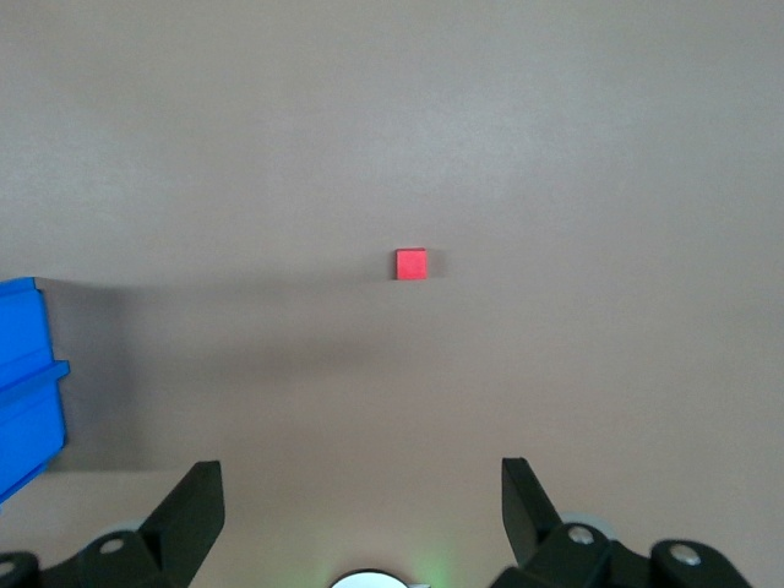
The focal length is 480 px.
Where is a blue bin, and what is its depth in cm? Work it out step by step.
Pixel: (31, 410)
Edges: (34, 283), (34, 477)
Span in pixels = 477 - 283 = 194 px
True span: about 24.3 cm
Distance from the camera = focal length * true span / span in pixels = 480 * 24.3 / 194 = 60.1 cm
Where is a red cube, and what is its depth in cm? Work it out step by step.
Pixel: (412, 260)
Edges: (412, 249), (412, 279)
Span in pixels = 279 - 249 = 30 px
True span: about 3.7 cm
Distance from the camera = focal length * true span / span in pixels = 480 * 3.7 / 30 = 59.2 cm
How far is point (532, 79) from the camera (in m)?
0.567
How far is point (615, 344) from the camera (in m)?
0.633
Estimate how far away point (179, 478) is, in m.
0.667
